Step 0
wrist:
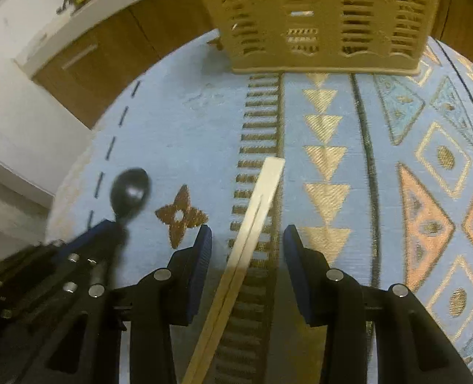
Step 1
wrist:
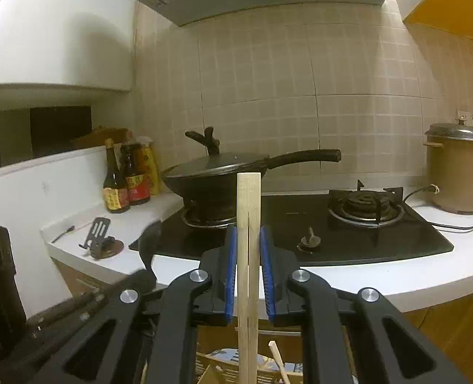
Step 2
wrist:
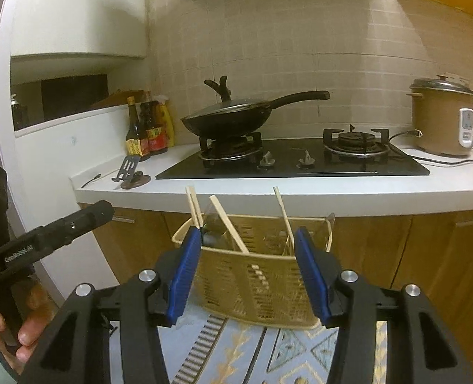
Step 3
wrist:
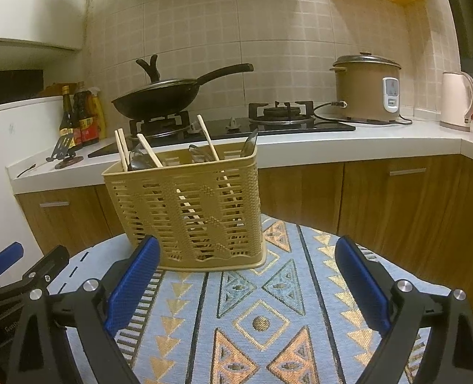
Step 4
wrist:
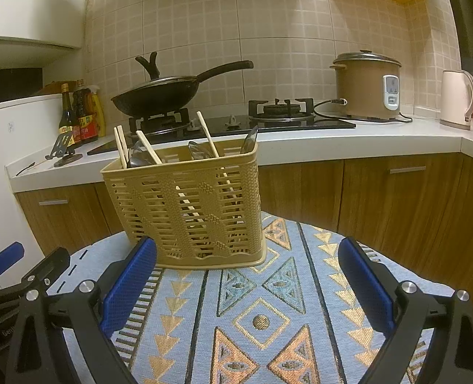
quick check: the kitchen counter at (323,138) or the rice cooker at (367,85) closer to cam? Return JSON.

{"estimate": "kitchen counter"}

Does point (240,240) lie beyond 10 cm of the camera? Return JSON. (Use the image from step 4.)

{"estimate": true}

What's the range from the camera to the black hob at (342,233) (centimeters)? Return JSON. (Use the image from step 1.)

{"estimate_cm": 45.2}

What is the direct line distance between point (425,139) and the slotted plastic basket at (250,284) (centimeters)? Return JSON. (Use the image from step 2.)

{"estimate_cm": 70.9}

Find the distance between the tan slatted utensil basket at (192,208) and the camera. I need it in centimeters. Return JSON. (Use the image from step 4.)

{"estimate_cm": 24.0}

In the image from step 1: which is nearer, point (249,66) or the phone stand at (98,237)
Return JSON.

{"estimate": "phone stand at (98,237)"}

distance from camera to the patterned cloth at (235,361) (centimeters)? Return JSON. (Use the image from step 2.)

{"estimate_cm": 23.4}

